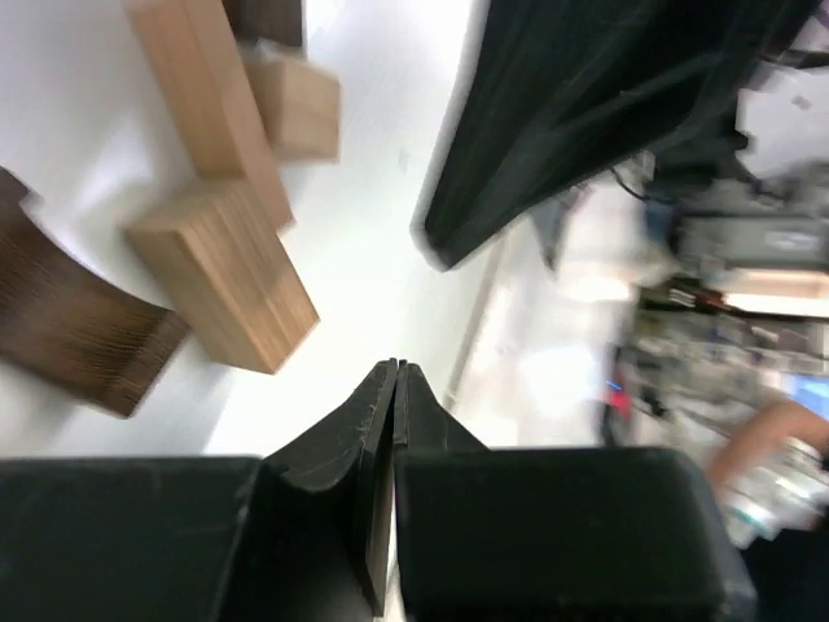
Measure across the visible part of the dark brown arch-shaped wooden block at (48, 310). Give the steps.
Real size ~ 2.8 cm
Opposite edges: (7, 359), (84, 269)
Size in pixels = sqrt((84 - 7)**2 + (359 - 269)**2) = 118 px
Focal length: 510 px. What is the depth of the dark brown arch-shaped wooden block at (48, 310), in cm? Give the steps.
Distance from the camera = focal length * real size / size in pixels = 510 * 2.8 / 118 = 12.1 cm
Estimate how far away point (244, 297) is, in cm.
15.5
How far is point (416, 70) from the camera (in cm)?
27.7
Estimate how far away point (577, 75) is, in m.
0.101
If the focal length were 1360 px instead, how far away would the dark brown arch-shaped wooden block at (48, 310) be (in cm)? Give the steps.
Distance from the camera = focal length * real size / size in pixels = 1360 * 2.8 / 118 = 32.3 cm
